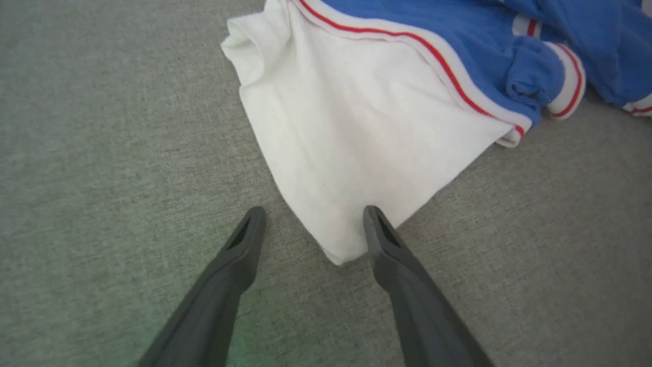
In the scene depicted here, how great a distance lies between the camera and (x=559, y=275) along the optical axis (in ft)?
0.410

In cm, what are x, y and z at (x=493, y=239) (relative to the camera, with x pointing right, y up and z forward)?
(8.4, -2.2, 12.3)

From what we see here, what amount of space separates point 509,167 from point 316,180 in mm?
111

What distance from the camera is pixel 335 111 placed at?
123 millimetres

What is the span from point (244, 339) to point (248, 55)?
131 mm

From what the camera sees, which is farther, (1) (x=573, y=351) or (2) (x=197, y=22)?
(2) (x=197, y=22)

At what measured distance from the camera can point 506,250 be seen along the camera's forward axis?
122 millimetres

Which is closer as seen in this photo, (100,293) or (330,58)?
(100,293)

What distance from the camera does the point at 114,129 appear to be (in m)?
0.112

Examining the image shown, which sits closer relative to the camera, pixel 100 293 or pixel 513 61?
pixel 100 293

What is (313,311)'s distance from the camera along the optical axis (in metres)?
0.100

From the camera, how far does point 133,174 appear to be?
0.346ft

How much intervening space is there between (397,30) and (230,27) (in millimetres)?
89

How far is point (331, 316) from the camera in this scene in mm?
101

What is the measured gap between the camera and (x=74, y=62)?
12.3 centimetres

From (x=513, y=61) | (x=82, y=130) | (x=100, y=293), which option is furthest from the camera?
(x=513, y=61)

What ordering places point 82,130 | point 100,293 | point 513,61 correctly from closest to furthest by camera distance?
1. point 100,293
2. point 82,130
3. point 513,61

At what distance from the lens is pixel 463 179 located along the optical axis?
13.0 centimetres

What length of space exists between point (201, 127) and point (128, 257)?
6.4 centimetres

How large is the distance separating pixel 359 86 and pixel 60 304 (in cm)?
15.8

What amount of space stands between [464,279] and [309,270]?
0.237 feet

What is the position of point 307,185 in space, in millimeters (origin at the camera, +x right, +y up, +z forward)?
(-8, 4, 111)

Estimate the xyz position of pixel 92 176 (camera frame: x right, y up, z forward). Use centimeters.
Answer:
(-9.9, 0.8, 10.3)
